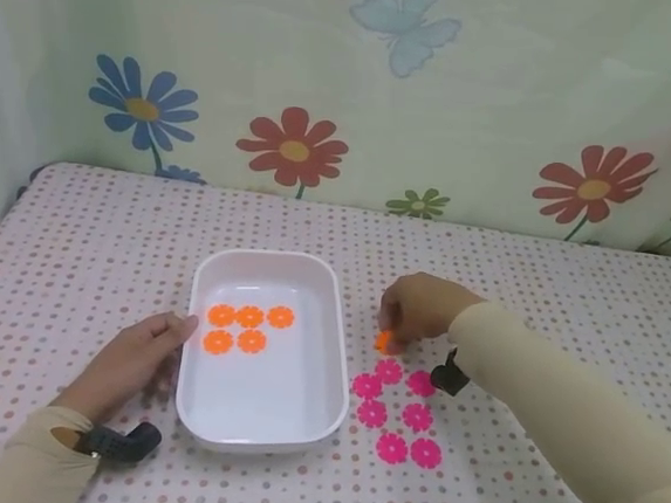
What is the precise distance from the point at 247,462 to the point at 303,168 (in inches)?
16.61

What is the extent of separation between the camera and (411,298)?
0.615 m

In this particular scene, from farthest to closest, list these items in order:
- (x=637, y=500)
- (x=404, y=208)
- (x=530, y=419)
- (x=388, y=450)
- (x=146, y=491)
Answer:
(x=404, y=208) > (x=388, y=450) > (x=146, y=491) > (x=530, y=419) > (x=637, y=500)

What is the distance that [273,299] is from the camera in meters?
0.703

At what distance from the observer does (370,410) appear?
63.3 cm

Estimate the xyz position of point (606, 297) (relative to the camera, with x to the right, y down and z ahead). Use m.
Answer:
(0.384, 0.070, 0.801)

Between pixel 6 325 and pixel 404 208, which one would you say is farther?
pixel 404 208

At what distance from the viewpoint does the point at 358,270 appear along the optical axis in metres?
0.766

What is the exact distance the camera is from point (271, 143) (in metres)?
0.758

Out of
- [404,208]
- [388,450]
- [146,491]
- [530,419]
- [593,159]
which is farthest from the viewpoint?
[404,208]

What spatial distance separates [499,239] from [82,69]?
2.118ft

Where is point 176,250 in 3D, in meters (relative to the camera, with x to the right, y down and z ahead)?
(-0.211, -0.003, 0.744)

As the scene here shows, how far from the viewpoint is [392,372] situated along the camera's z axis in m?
0.669

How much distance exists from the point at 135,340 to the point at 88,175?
1.209 ft

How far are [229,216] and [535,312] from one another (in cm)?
44.9

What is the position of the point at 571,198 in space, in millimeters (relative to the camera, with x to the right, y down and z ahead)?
(342, -87, 800)

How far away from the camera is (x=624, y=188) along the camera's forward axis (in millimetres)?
776

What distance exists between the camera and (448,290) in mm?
604

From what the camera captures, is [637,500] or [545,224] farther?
[545,224]

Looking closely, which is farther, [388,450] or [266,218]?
[266,218]

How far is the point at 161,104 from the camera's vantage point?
0.705 m

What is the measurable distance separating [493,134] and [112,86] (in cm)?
50.9

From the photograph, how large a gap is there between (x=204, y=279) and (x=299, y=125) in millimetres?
253
